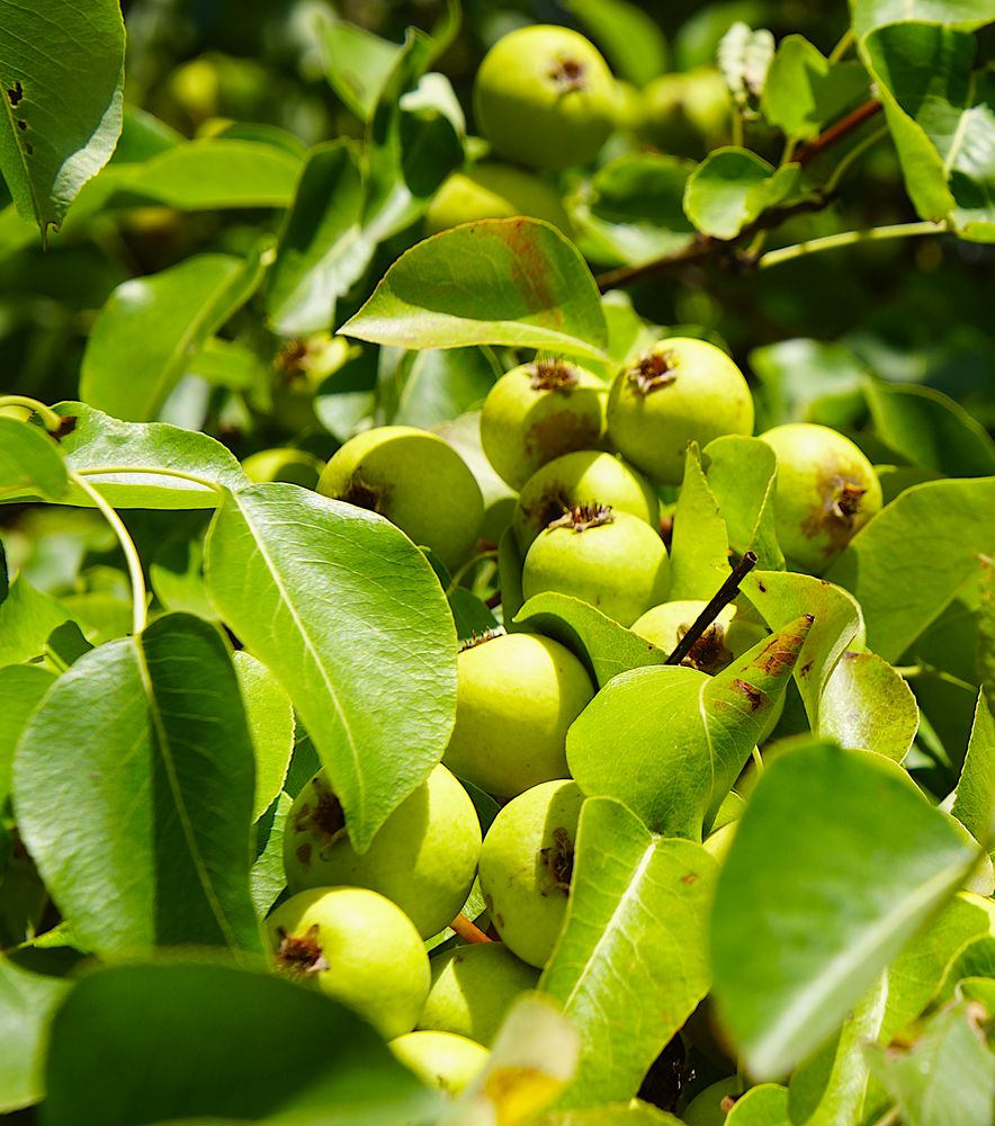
The camera is separated from the bright green new leaf near [341, 636] by 30.7 centimetres.
For the thin stem near [849, 241] versus the unripe pear near [396, 849], closer to the camera is the unripe pear.
The distance from the camera to point [772, 583] is 32.2 centimetres.
